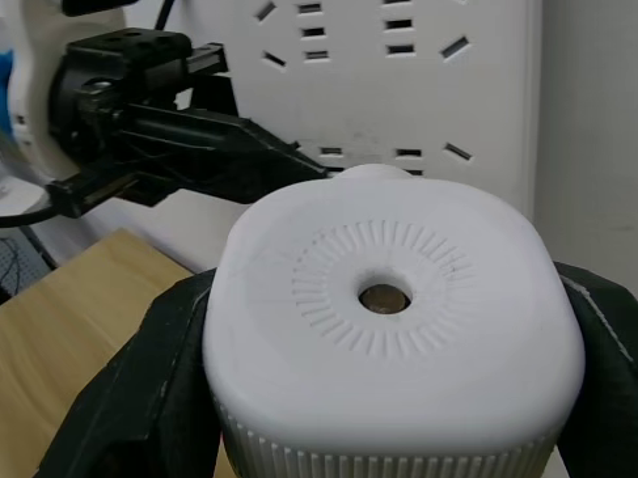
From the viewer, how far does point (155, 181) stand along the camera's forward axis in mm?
181

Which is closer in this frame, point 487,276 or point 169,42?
point 487,276

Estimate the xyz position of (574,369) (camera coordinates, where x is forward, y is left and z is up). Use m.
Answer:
(0.068, -0.034, -0.018)

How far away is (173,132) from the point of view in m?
0.162

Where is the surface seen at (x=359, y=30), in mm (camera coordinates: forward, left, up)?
(130, -11, 54)

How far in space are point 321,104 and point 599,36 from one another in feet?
0.266

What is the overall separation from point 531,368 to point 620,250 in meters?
0.134

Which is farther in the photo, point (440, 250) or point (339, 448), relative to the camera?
point (440, 250)

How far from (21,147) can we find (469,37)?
158 millimetres

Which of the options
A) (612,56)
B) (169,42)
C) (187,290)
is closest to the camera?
(187,290)

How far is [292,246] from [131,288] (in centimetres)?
49.3

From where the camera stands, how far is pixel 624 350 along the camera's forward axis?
2.55 inches

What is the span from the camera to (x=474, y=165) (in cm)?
13.8

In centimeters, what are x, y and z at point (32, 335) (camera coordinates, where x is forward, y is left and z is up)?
(51.2, 28.4, -9.6)

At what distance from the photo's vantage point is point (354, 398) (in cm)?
6.4

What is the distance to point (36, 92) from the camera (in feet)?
0.566

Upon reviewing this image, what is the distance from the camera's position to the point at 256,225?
0.292 feet

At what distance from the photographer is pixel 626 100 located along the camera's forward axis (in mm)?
144

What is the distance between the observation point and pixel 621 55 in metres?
0.138

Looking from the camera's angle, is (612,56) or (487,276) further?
(612,56)

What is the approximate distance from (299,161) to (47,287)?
52.3 centimetres

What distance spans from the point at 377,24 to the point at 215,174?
68 millimetres

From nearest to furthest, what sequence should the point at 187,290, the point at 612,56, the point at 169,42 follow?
1. the point at 187,290
2. the point at 612,56
3. the point at 169,42
